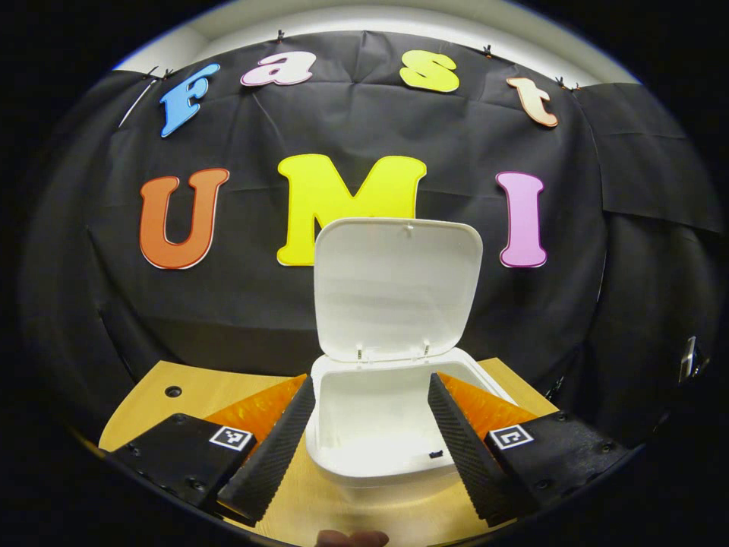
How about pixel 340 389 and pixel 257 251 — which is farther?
pixel 257 251

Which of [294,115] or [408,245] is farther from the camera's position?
[294,115]

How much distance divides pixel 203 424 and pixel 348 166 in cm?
54.5

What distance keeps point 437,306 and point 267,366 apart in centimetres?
50.0

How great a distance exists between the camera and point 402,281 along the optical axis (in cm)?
26.5

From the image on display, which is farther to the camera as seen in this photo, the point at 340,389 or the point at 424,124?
the point at 424,124

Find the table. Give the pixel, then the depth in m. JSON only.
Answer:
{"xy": [197, 395], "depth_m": 0.429}

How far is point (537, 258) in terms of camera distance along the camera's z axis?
1.780 ft

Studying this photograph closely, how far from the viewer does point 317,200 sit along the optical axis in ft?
1.629

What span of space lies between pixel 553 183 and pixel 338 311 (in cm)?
70.0

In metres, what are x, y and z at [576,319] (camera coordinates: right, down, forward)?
(0.749, 0.180, 0.602)

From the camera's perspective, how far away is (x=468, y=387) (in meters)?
0.114

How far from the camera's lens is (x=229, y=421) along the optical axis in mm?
75

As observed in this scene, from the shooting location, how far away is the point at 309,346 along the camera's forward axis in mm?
560

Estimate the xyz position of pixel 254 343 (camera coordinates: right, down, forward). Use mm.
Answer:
(-275, 194, 539)

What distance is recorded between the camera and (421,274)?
0.871ft

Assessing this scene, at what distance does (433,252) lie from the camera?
25.9 centimetres

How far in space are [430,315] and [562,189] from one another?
0.640 metres

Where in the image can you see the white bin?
(379, 425)
